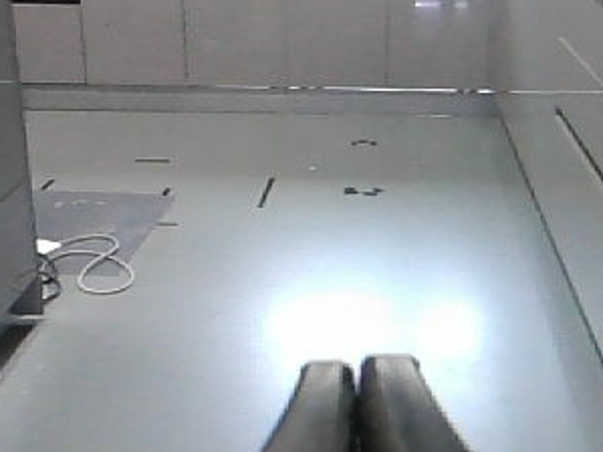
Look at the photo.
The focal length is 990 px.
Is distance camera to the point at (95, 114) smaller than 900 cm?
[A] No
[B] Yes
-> [B] Yes
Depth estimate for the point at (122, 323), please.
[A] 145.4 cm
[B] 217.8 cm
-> [B] 217.8 cm
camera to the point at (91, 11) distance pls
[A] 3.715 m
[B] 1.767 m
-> [A] 3.715 m
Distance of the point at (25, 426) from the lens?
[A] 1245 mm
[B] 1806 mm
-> [B] 1806 mm
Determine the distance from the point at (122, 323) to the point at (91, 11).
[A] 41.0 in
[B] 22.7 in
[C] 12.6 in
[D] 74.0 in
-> [D] 74.0 in
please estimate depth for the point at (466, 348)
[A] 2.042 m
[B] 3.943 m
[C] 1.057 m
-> [A] 2.042 m
